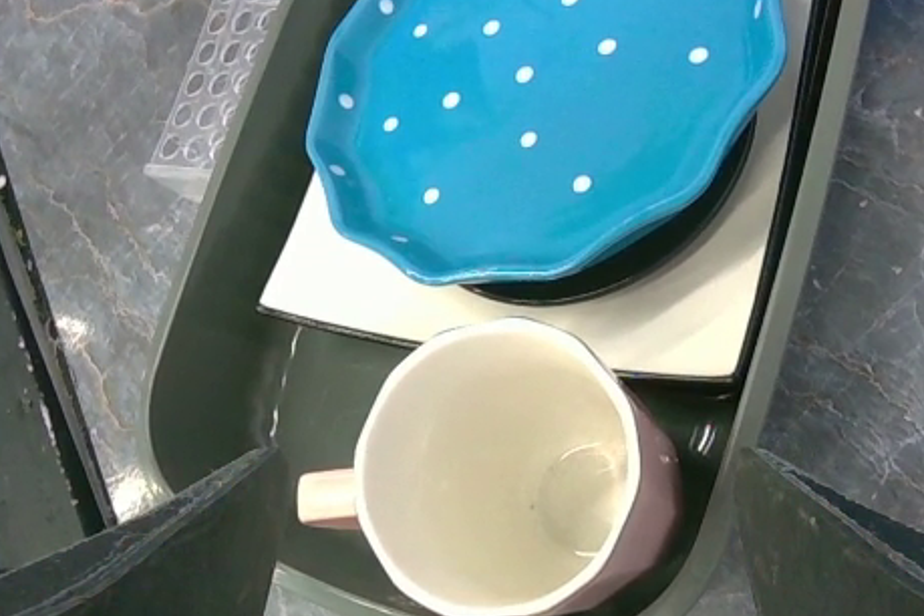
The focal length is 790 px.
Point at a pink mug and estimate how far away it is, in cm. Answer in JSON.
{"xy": [510, 490], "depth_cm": 29.3}
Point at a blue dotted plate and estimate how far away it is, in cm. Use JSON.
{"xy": [546, 73], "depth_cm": 31.3}
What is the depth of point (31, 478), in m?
0.435
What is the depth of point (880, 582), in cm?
9.1
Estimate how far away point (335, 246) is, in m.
0.348
